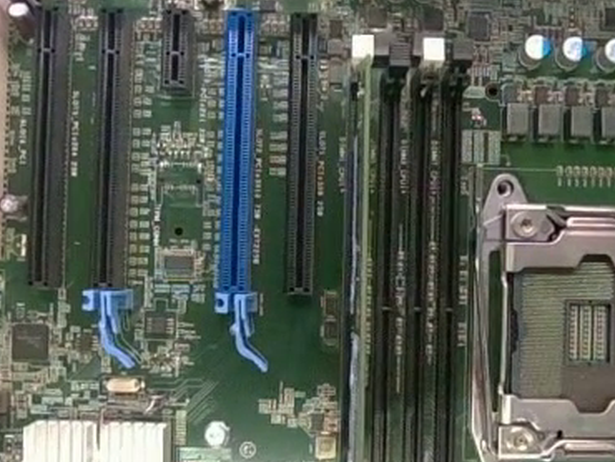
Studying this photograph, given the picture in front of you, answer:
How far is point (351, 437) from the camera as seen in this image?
21.0 cm

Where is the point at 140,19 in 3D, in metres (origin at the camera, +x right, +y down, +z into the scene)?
(-0.056, -0.071, 0.226)

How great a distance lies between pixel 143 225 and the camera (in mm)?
221

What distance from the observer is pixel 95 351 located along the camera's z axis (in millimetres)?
218

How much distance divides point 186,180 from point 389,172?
68 mm

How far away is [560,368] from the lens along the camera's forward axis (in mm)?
211

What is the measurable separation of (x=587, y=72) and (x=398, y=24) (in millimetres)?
67

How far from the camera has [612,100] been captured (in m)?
0.221

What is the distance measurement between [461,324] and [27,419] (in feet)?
0.483

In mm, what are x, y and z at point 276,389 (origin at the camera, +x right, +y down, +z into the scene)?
(-10, 53, 215)

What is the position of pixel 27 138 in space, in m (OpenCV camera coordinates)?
(-0.093, -0.030, 0.223)

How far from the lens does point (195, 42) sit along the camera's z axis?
0.739 ft

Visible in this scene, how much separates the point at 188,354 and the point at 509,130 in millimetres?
129

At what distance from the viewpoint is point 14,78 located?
22.5 centimetres

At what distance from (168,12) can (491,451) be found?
17.8cm

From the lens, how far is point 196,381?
21.6cm

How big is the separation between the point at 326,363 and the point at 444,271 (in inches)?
1.95

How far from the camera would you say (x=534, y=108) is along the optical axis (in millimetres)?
219
